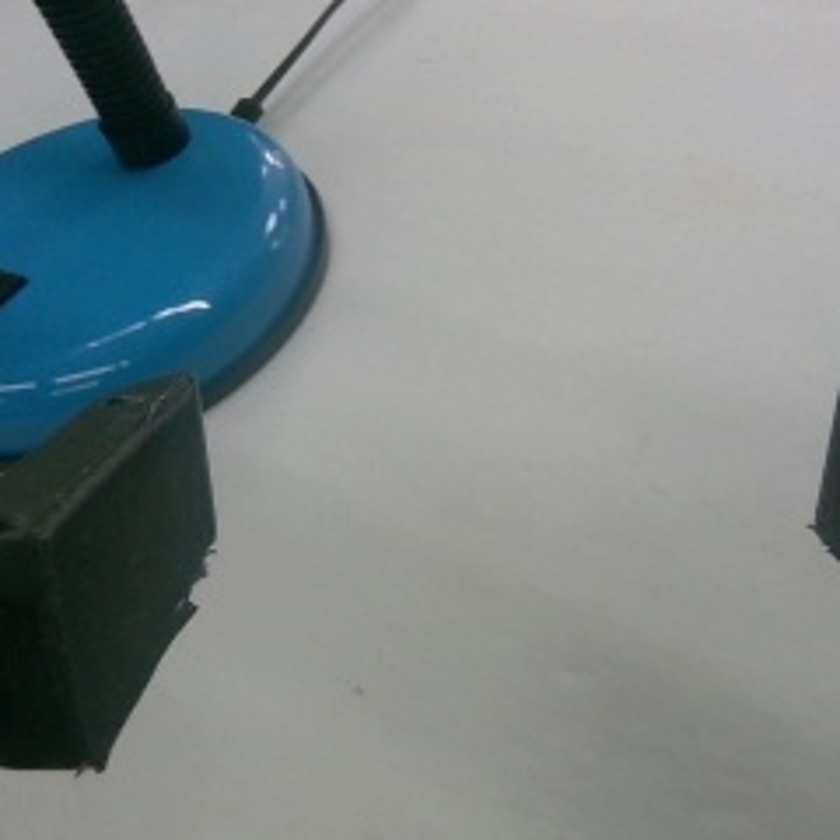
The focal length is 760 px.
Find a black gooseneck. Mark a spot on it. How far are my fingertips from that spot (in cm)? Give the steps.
Where the fingertips would meet: at (520, 463), depth ≈ 11.2 cm
Black gooseneck: at (106, 82), depth ≈ 21.7 cm
Ahead = object depth - fingertip depth = 21.7 - 11.2 = 10.5 cm
Right of the fingertips ≈ -11.0 cm
Down from the fingertips ≈ -10.3 cm
Distance = sqrt(ahead^2 + right^2 + down^2) = sqrt(10.5^2 + (-11.0)^2 + (-10.3)^2) = 18.4 cm
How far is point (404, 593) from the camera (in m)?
0.16
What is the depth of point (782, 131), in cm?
24.4
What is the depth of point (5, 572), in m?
0.06
